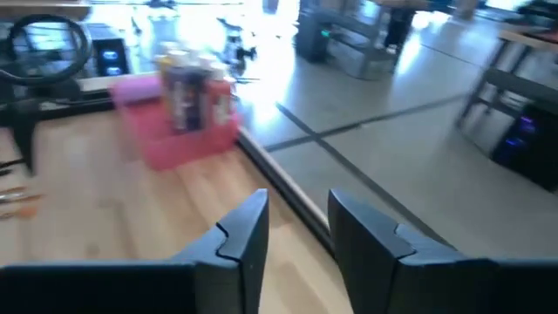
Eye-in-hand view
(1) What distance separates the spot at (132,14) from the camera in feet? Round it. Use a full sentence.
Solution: From the viewpoint of this photo, the spot at (132,14) is 11ft away.
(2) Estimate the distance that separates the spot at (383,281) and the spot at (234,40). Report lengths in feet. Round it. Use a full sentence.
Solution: Taking depth into account, the spot at (383,281) and the spot at (234,40) are 9ft apart.
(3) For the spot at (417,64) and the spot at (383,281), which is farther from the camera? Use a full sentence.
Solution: Of the spot at (417,64) and the spot at (383,281), the one sitting further away is the spot at (417,64).
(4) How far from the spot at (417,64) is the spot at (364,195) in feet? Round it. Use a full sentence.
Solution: The 3D distance between the spot at (364,195) and the spot at (417,64) comes to 9ft.
